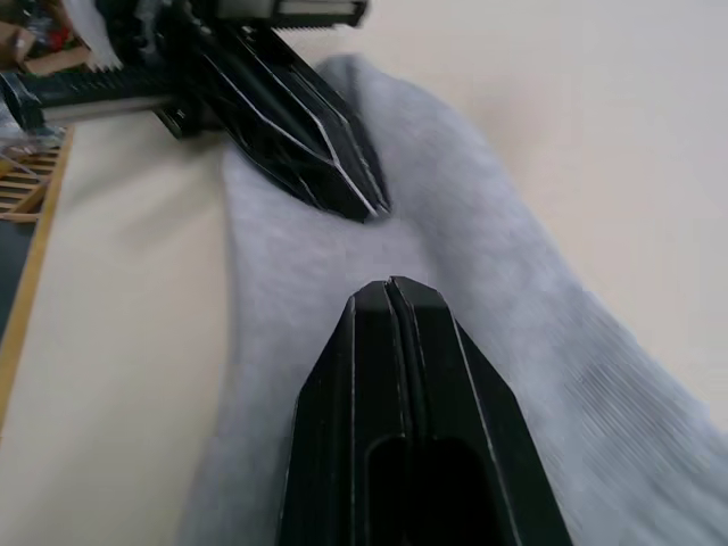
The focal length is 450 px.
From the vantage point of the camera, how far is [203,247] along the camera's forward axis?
0.123 m

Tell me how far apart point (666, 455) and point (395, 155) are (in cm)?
9.4

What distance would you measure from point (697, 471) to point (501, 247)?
0.055 m

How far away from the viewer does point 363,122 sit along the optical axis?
13.3 cm

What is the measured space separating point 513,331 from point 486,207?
0.037m

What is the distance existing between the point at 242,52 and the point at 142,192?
2.20 inches

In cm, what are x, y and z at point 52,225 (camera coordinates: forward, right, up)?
(14.1, -9.9, 1.4)

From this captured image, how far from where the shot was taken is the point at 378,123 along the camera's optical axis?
0.133 meters

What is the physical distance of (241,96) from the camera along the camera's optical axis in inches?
4.98

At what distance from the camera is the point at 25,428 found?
0.320 ft

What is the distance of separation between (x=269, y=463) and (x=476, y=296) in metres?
0.054

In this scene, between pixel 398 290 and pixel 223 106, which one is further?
pixel 223 106

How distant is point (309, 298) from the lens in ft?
0.359

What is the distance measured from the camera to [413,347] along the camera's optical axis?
0.067 m

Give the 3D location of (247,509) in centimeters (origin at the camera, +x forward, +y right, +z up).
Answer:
(7.9, -2.1, -4.3)

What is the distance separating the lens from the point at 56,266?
130 mm

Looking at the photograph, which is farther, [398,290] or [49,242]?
[49,242]

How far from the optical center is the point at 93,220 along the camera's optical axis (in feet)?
0.464

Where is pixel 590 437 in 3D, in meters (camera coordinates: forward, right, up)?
(0.075, 0.038, -0.029)

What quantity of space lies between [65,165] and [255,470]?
0.455 ft
